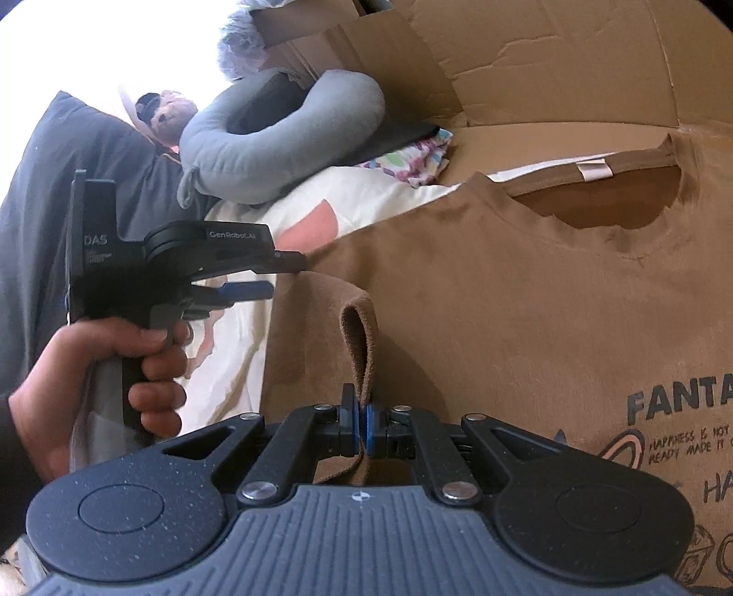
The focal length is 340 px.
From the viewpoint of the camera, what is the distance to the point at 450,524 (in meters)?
0.046

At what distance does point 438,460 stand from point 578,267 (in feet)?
0.538

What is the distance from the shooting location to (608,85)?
248mm

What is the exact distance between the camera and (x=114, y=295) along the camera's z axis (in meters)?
0.163

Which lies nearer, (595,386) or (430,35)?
(595,386)

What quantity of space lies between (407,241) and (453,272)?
2.16 inches

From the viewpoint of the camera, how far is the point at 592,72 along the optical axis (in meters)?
0.251

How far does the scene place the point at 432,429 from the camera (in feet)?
0.269

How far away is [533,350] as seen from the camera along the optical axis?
166 mm

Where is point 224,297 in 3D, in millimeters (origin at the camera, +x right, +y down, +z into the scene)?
(-98, -6, 234)

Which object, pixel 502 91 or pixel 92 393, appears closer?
pixel 92 393

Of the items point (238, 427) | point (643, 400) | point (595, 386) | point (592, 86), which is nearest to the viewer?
point (238, 427)

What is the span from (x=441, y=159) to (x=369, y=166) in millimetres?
103

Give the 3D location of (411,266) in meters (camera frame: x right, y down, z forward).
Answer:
(0.038, -0.029, 0.255)

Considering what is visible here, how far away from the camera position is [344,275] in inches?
10.90

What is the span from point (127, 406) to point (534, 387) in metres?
0.224

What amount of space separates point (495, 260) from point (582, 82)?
29.3 cm

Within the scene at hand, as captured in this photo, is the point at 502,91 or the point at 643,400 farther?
the point at 502,91

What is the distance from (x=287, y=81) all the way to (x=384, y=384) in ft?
1.538

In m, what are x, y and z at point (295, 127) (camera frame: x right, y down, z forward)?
(-0.074, -0.198, 0.341)

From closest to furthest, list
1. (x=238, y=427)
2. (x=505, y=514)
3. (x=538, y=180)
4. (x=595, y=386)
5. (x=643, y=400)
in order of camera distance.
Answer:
(x=505, y=514) < (x=238, y=427) < (x=643, y=400) < (x=595, y=386) < (x=538, y=180)

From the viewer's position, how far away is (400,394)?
19.9 cm

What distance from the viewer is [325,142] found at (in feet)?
1.150
